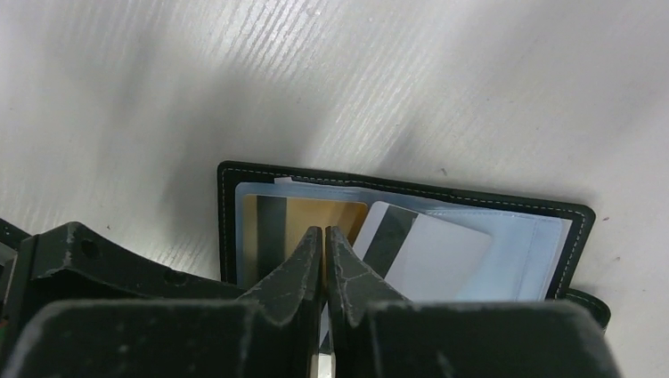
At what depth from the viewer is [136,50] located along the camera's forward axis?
15.6 cm

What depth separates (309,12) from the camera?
142 millimetres

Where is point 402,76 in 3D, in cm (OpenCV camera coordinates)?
(2.6, -4.3, 14.7)

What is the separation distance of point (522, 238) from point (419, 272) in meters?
0.04

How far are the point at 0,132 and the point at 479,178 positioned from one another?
0.729 ft

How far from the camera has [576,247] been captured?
158mm

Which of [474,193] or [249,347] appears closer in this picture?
[249,347]

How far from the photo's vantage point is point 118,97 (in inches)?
6.51

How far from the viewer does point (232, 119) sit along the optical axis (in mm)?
162

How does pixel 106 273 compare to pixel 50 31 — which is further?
pixel 50 31

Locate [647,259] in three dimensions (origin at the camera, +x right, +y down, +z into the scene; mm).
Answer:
(131, 29, 162)

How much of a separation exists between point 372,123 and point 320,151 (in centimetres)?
2.5

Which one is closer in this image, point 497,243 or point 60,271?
point 60,271

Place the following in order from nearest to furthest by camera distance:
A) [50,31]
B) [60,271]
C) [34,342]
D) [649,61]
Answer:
1. [34,342]
2. [60,271]
3. [649,61]
4. [50,31]

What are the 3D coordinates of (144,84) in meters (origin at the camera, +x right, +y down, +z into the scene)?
(-0.081, -0.044, 0.162)

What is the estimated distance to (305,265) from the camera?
101mm

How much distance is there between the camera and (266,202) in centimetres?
16.3

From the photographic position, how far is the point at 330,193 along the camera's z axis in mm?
162

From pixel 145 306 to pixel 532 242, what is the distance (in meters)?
0.16

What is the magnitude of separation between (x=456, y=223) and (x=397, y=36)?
0.254 feet

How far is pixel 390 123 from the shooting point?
154 mm

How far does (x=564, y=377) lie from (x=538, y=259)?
14.8 centimetres

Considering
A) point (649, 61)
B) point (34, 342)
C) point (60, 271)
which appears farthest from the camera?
point (649, 61)
